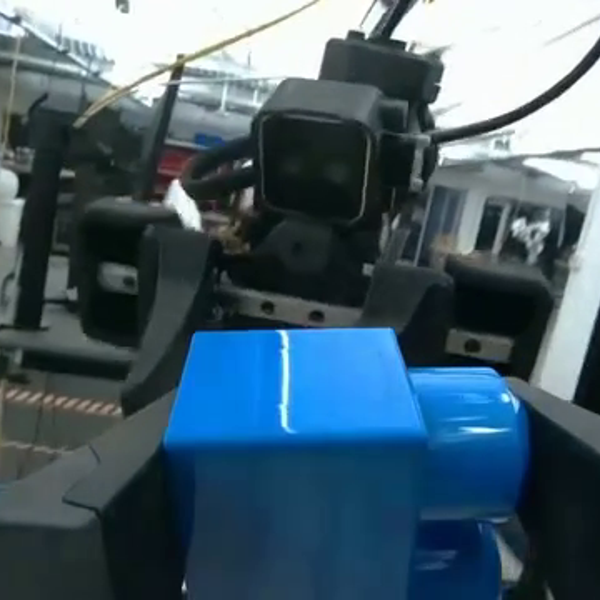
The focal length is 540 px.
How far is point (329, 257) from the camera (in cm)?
21.8
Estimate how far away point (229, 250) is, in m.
0.219
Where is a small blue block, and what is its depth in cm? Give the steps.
Pixel: (295, 435)
Edge pixels: (170, 465), (424, 465)
Size in pixels = 424 - 170 = 254 px
Physical size: about 3.6 cm
Distance from the camera = focal length * physical size / size in pixels = 540 * 3.6 / 254 = 7.7 cm
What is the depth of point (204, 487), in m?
0.078
